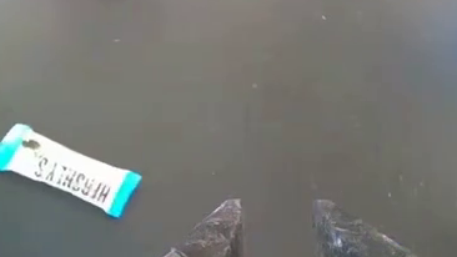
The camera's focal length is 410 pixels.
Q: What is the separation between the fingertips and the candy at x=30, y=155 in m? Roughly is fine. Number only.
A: 0.23
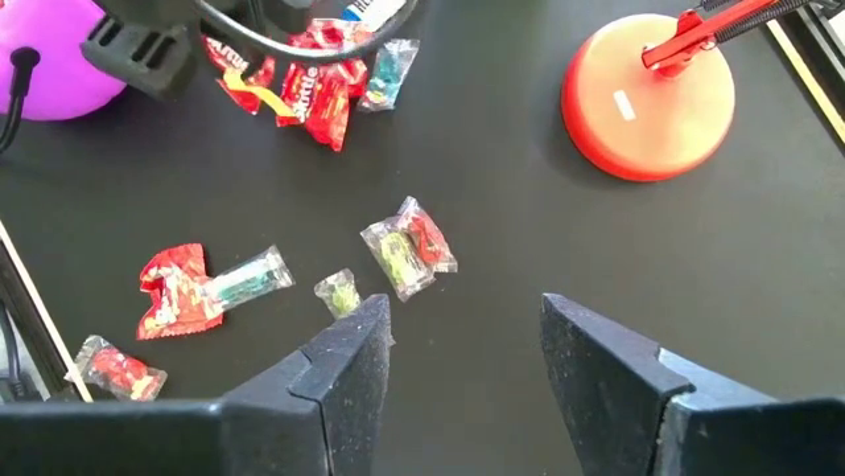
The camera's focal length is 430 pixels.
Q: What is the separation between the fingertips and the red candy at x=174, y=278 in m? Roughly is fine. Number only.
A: 0.34
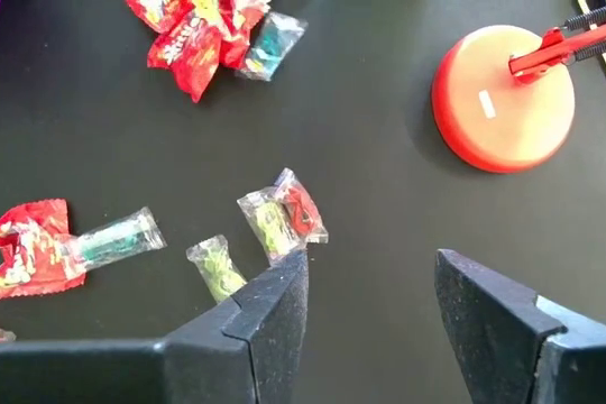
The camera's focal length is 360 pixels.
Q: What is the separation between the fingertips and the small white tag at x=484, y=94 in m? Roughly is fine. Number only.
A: 0.30
